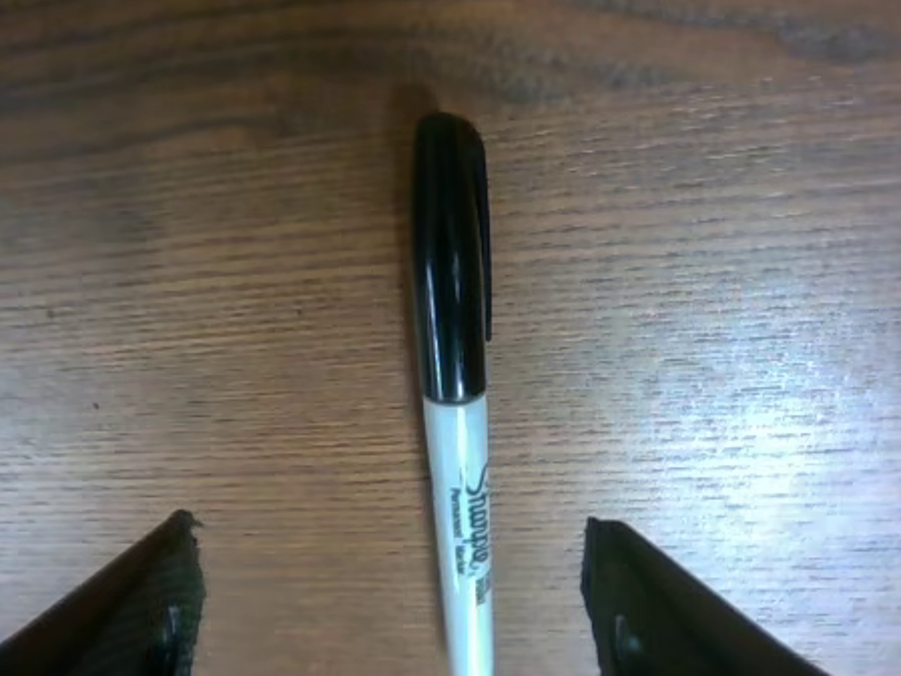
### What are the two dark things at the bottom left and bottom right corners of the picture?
The gripper's fingers

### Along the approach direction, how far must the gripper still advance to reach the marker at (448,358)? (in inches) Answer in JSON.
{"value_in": 1.1}

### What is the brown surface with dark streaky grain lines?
It is a wooden surface, such as a tabletop.

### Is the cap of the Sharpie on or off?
On

